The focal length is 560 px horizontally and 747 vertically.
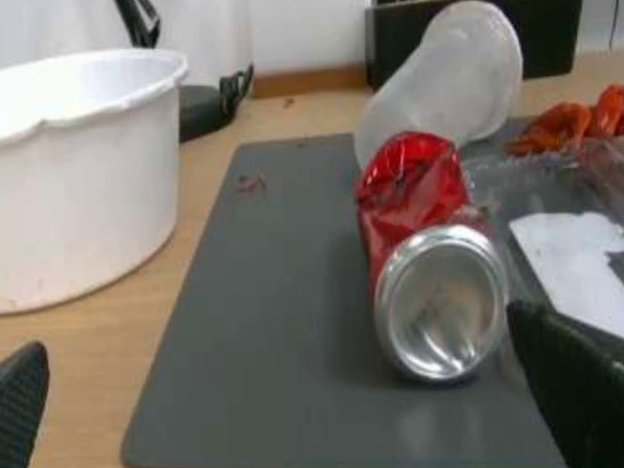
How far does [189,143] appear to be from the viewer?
0.621 metres

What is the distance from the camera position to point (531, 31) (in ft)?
2.288

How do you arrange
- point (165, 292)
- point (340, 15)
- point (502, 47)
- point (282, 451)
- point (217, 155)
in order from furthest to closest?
point (340, 15) → point (217, 155) → point (502, 47) → point (165, 292) → point (282, 451)

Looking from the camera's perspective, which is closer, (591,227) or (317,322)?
(317,322)

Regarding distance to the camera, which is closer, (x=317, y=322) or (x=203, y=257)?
(x=317, y=322)

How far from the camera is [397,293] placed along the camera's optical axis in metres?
0.241

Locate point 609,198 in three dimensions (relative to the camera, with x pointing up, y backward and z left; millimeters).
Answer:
(15, -374, -180)

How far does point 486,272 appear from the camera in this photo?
238 mm

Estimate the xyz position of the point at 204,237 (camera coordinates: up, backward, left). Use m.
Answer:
(-0.002, -0.403, 0.079)

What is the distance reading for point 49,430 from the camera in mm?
242

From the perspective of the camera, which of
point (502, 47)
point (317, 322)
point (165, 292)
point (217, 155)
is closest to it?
point (317, 322)

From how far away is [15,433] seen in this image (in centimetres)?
9.2

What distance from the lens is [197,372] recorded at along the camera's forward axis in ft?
0.886

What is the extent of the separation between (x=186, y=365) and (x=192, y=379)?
0.011m

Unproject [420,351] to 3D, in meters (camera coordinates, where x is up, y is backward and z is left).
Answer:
(-0.038, -0.247, -0.046)

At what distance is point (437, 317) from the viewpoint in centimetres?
24.5

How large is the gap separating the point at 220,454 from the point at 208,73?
64.8cm

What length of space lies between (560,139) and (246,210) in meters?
0.241

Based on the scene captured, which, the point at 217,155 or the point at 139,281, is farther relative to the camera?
the point at 217,155

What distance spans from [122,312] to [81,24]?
58.2 cm

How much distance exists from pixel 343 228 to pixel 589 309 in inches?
6.27

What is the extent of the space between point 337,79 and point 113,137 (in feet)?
1.582

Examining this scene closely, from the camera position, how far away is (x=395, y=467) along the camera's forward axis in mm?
215
